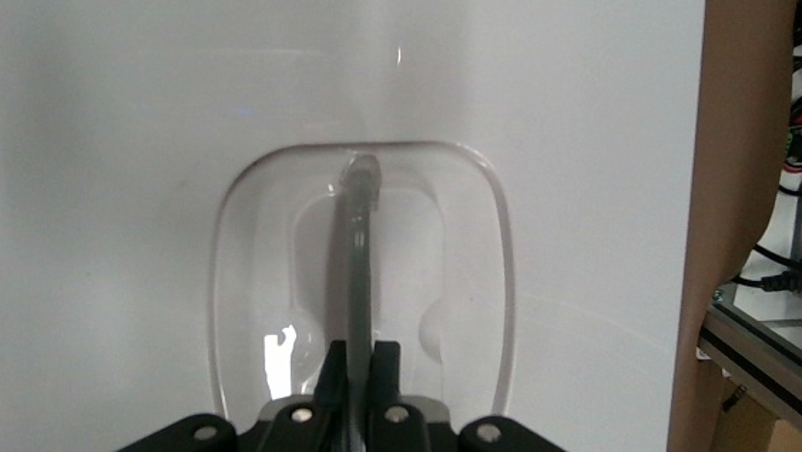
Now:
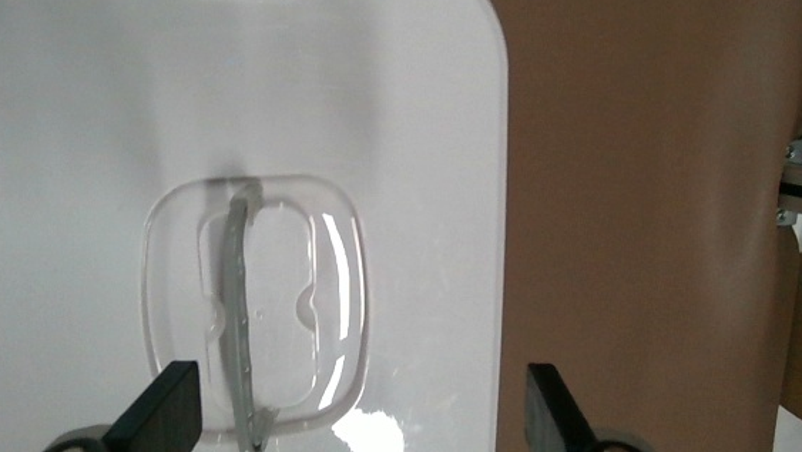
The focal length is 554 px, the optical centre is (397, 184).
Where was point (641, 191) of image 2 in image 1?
hidden
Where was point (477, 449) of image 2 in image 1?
out of view
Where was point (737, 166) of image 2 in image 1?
hidden
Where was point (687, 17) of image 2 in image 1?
hidden
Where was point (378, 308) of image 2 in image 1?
out of view
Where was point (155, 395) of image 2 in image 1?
on the gripper
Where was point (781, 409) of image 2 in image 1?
out of view
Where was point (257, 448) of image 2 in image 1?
out of view
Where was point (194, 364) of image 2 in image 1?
on the gripper
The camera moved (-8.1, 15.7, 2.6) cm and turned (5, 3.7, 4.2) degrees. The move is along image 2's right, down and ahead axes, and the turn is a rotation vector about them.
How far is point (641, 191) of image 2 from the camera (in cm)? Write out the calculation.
Same point in image 1: hidden, so can't triangulate
Estimated depth ≈ 46.5 cm
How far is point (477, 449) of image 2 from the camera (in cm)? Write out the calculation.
Same point in image 1: out of view, so can't triangulate
Estimated depth ≈ 29.3 cm
